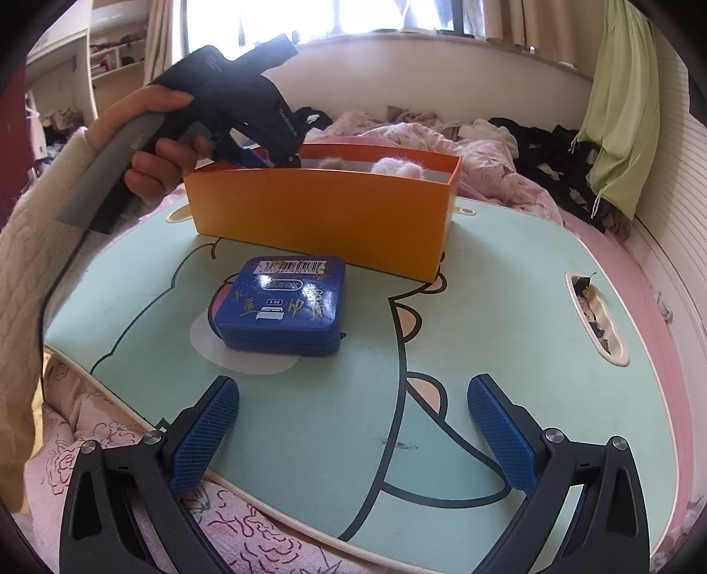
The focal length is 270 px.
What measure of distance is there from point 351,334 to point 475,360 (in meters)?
0.068

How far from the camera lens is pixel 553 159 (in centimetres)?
78.9

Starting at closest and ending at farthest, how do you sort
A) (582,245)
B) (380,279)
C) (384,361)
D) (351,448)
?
1. (351,448)
2. (384,361)
3. (380,279)
4. (582,245)

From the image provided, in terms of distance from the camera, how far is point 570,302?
0.158 meters

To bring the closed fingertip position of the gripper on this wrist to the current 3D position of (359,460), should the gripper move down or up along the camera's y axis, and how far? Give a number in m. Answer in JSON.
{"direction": "down", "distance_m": 0.027}

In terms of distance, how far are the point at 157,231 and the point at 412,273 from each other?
30.7 centimetres

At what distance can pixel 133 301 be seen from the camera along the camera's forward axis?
17.1cm

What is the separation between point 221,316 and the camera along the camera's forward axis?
126 mm

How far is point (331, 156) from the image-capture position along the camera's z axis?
26.3 centimetres

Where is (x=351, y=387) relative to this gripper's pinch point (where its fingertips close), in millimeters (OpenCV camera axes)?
(-2, 4, -7)

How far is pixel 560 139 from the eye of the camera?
0.731 metres

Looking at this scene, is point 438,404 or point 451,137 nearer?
point 438,404

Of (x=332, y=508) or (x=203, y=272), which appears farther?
(x=203, y=272)

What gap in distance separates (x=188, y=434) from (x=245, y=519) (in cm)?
3.6

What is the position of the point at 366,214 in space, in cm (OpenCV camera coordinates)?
(0.8, -5.4, 16.5)

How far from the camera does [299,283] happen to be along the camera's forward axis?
0.467 ft

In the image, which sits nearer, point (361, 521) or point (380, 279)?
point (361, 521)

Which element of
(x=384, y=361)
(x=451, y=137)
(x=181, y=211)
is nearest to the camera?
(x=384, y=361)

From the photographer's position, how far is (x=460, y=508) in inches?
3.03

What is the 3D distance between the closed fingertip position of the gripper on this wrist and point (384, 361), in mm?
16

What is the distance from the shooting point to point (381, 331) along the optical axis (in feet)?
0.483

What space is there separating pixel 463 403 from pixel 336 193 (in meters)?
0.140

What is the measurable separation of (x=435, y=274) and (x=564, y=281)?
0.119 m

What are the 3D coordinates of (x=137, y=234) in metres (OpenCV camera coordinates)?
(-0.290, -0.090, 0.273)

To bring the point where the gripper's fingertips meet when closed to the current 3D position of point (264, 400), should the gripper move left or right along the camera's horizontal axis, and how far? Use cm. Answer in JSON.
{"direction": "left", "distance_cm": 4.2}

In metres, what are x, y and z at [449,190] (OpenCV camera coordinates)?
(0.053, -0.062, 0.136)
